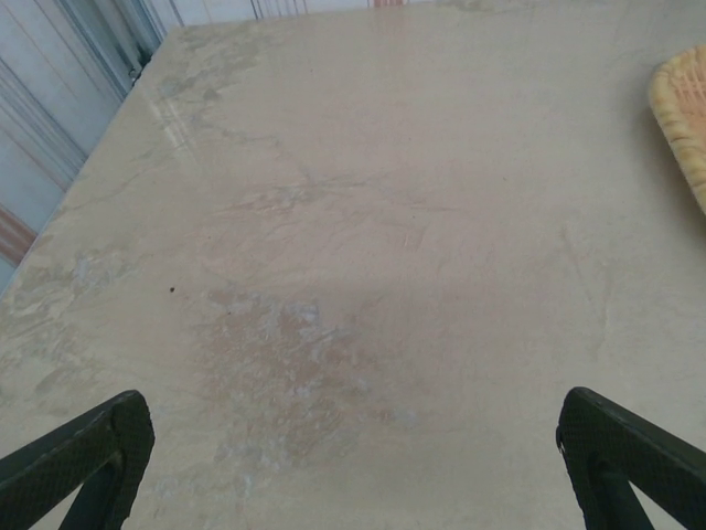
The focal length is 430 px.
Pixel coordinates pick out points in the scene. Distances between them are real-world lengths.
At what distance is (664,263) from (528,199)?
0.080m

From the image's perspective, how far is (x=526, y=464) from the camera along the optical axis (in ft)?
0.618

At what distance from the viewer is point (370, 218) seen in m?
0.280

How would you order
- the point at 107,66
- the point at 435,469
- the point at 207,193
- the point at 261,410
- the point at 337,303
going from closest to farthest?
the point at 435,469
the point at 261,410
the point at 337,303
the point at 207,193
the point at 107,66

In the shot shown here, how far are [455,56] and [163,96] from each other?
0.267m

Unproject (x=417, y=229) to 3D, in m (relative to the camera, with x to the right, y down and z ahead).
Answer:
(0.043, -0.021, 0.269)

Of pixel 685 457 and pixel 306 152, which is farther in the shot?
pixel 306 152

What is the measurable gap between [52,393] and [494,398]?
0.797 feet

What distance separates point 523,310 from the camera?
0.228 meters

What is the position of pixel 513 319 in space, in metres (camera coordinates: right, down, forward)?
(0.087, 0.030, 0.226)

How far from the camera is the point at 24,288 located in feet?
0.957

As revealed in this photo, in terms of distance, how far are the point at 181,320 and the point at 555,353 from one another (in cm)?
20.9

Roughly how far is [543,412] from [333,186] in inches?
7.43

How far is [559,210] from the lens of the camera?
26.0cm

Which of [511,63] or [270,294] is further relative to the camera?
[511,63]

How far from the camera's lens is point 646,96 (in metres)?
0.303

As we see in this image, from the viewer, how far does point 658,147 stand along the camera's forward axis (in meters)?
0.276

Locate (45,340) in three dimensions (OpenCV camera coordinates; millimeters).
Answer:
(-188, 49, 265)

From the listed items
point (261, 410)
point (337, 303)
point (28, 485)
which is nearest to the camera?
point (28, 485)

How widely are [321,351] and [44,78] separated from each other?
353 millimetres

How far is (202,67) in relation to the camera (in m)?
0.418

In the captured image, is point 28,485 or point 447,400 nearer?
point 28,485

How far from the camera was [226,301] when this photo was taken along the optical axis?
260 millimetres
